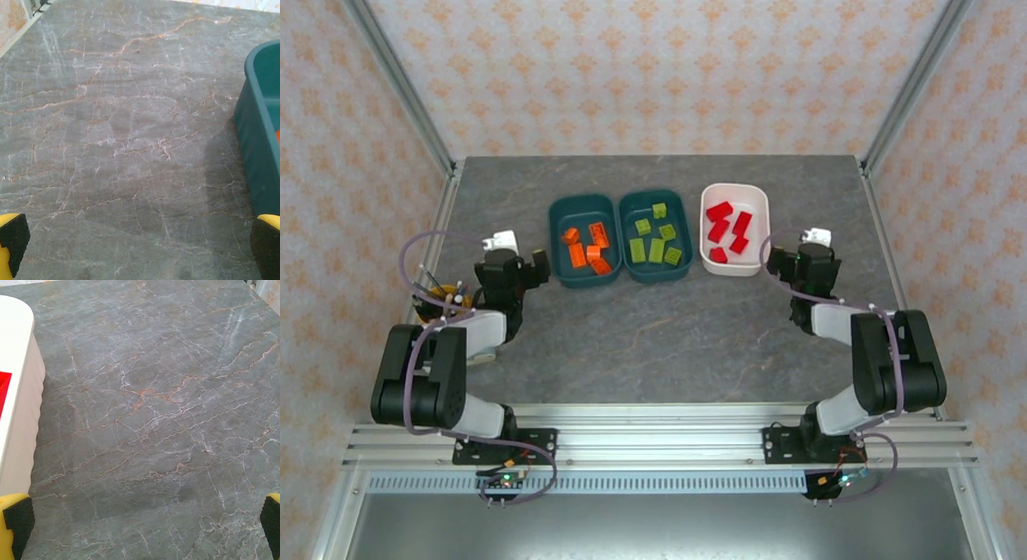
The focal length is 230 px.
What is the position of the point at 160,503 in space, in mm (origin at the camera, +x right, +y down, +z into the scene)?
(14, 60, 165)

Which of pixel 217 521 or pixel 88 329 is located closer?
pixel 217 521

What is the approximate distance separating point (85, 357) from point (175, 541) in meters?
0.20

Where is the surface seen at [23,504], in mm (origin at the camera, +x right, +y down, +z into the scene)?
(-44, 32, 88)

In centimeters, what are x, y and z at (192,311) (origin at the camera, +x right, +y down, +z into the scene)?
(7.1, -14.6, 30.6)

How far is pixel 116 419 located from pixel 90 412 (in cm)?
2.6

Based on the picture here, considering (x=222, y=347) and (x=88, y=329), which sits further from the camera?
(x=88, y=329)

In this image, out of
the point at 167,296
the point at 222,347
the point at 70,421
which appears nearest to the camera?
the point at 70,421

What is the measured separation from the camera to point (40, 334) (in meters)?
0.28

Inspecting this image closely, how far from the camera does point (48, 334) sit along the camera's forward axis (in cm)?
28.0

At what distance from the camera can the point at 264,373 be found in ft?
0.78

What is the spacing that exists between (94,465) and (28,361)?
0.09 m

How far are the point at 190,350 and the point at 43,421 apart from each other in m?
0.17

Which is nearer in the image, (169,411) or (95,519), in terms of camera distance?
(95,519)

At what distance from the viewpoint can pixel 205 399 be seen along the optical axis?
219 mm

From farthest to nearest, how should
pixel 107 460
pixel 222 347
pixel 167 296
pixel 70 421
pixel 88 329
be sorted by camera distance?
pixel 167 296 > pixel 88 329 > pixel 222 347 > pixel 70 421 > pixel 107 460

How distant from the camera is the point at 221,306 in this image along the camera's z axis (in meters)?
0.31

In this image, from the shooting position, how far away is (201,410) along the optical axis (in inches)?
8.35

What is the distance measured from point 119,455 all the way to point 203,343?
0.17 metres

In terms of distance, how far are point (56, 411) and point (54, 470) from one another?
0.192ft

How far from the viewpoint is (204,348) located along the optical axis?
0.26 metres

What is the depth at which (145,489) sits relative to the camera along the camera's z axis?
0.17 meters

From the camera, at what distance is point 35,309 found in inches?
12.32
